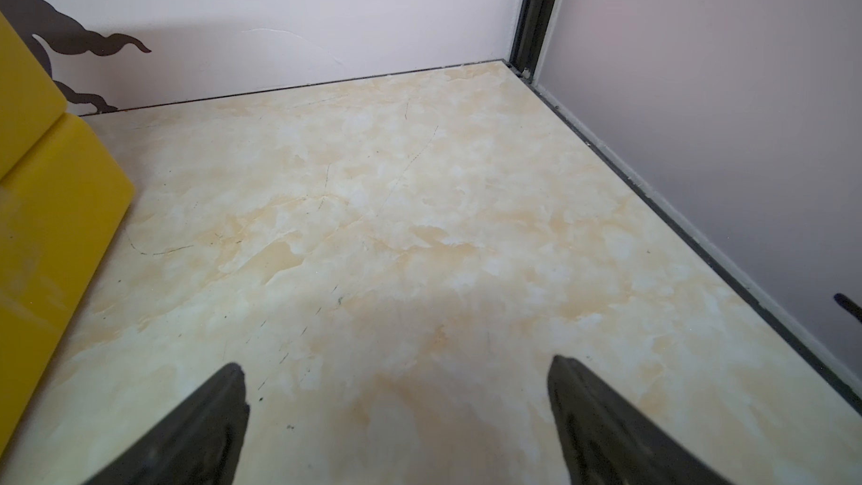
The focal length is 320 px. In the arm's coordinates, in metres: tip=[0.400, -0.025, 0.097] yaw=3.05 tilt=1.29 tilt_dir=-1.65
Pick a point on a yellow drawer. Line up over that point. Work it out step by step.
Yellow drawer: pixel (34, 236)
Where the gripper would land: (407, 451)
Gap right in the image ≈ -0.211 m
Gap up in the image ≈ 0.080 m
Image right, in the arm's axes = (cos(yaw), sin(yaw)) = (cos(3.05), sin(3.05)) = (-0.996, 0.091)
Image up, in the arm's axes = (-sin(yaw), cos(yaw)) = (-0.091, -0.996)
Move = gap right × image right + gap up × image up = -0.211 × (-0.996, 0.091) + 0.080 × (-0.091, -0.996) = (0.203, -0.099) m
Goal = tip + move = (0.400, -0.025) + (0.203, -0.099) = (0.603, -0.124) m
Length of the move = √(0.203² + (-0.099)²) = 0.226 m
Lined up already (within 0.02 m)? 0.226 ≥ 0.02, so no
